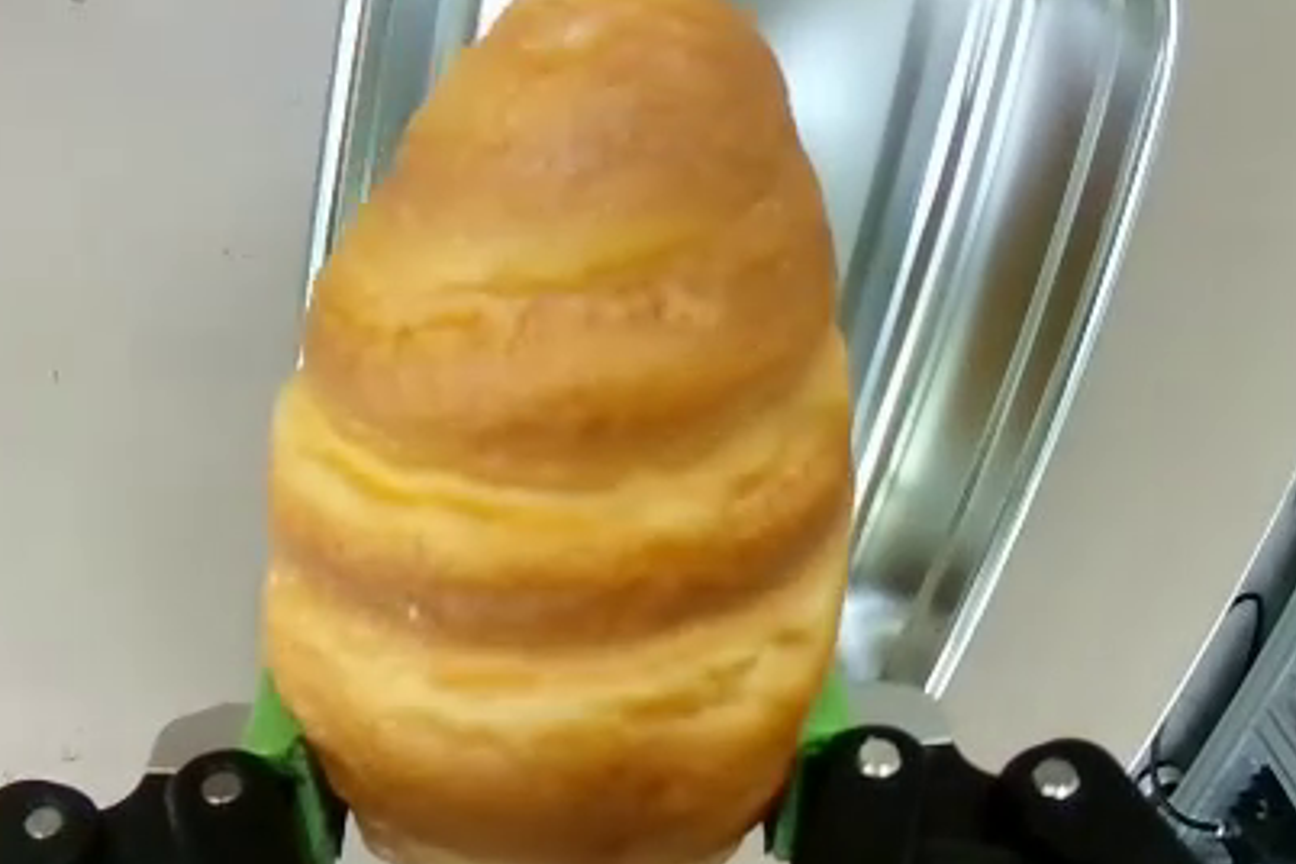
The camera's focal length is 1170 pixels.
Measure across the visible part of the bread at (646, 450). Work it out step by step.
Real size ≈ 5.4 cm
Edge pixels: (271, 431), (853, 461)
Size in the image = √((853 - 271)² + (461 - 431)²) = 583 px
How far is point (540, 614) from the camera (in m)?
0.094
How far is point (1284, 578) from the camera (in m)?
1.198
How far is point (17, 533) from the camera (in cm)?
27.0
